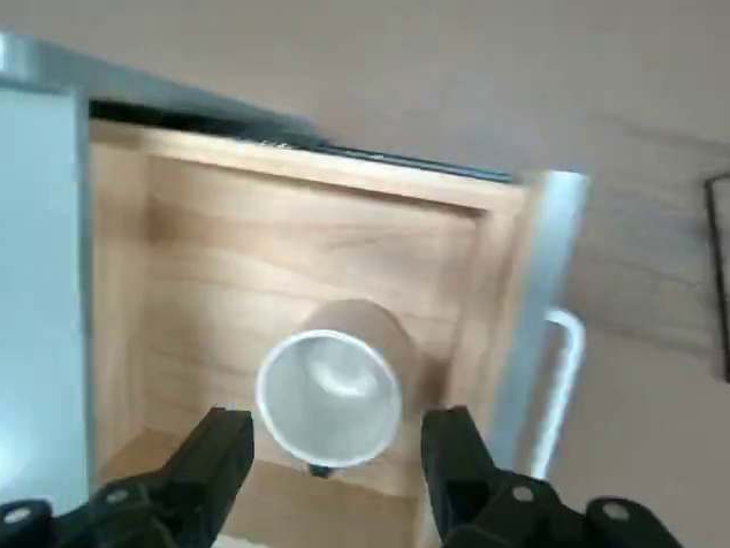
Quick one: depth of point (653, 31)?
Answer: About 41.7 centimeters.
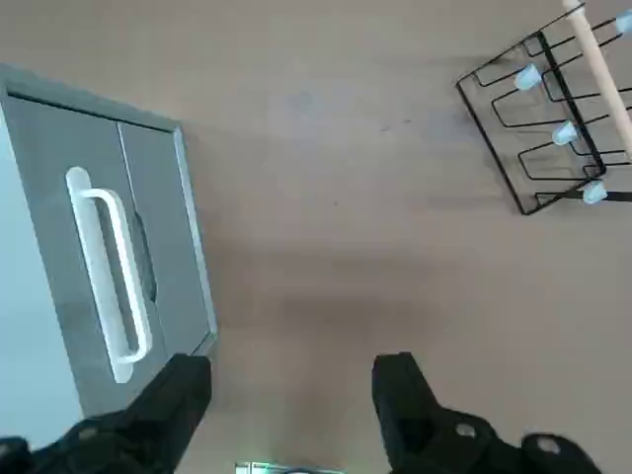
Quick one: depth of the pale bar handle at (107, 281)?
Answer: About 34.7 centimeters.
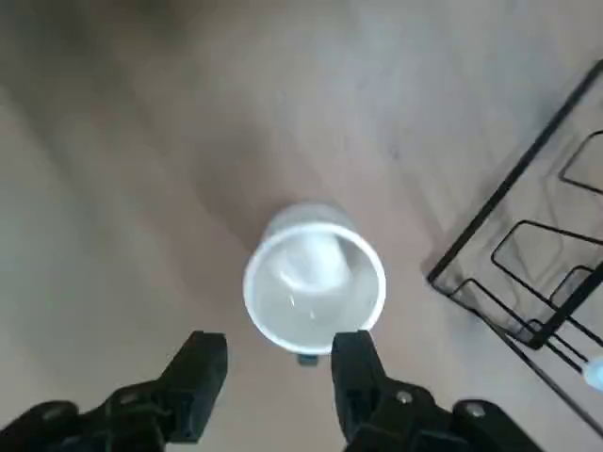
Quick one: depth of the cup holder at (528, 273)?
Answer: About 33.2 centimeters.
